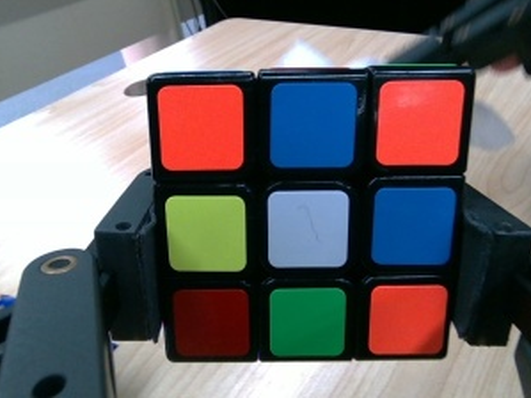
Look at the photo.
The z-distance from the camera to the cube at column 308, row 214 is 76 millimeters.
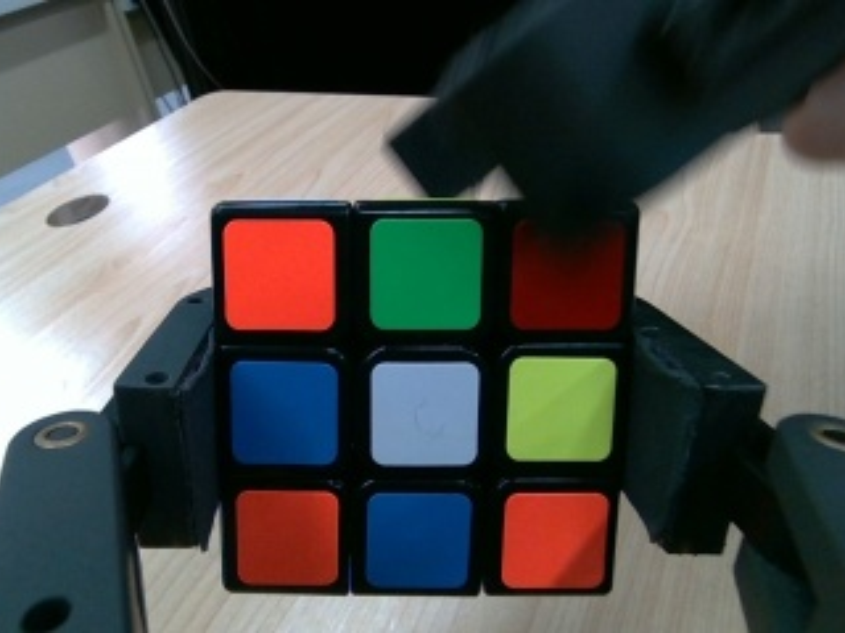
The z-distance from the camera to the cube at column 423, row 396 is 81 millimeters.
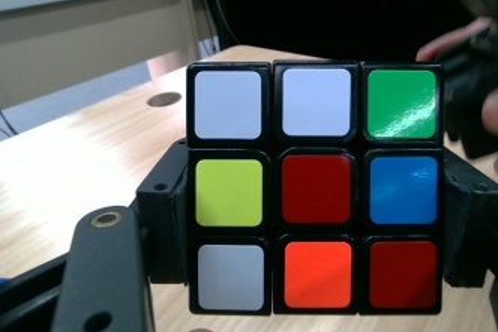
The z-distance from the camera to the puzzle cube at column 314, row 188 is 77 millimeters.
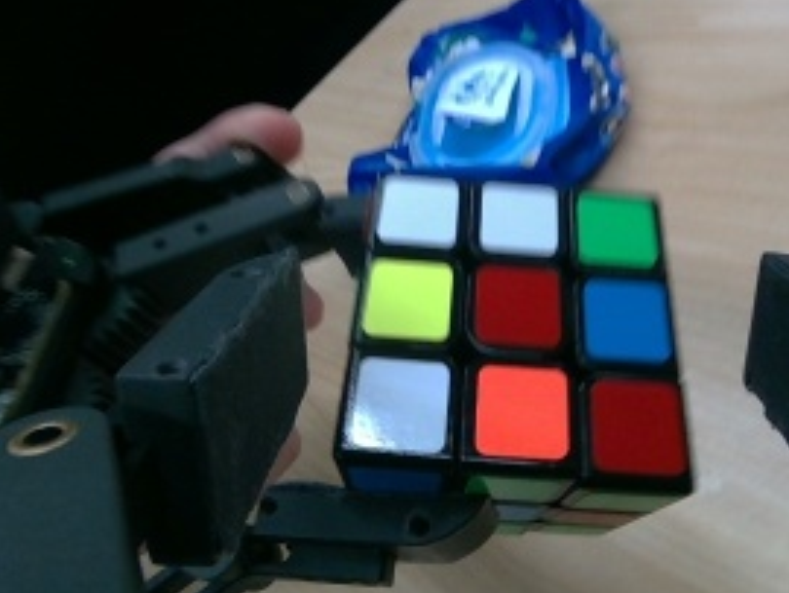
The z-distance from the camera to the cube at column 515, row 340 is 106 millimeters.
